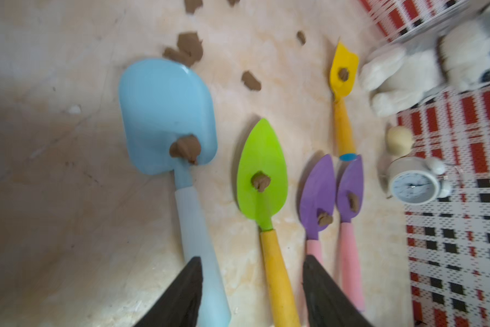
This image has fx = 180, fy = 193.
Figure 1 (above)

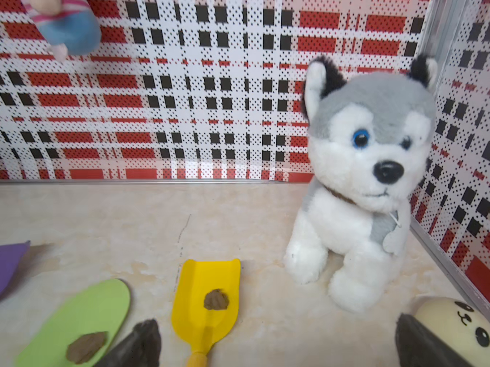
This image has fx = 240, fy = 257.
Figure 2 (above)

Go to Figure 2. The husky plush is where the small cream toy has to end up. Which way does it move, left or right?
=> left
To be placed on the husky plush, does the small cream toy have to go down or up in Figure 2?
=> up
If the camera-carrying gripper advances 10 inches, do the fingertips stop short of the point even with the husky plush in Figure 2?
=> nope
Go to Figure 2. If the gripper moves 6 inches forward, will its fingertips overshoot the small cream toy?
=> yep
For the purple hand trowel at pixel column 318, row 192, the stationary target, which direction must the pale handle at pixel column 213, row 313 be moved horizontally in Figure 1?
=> right
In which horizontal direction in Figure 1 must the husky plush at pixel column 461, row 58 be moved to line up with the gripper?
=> left
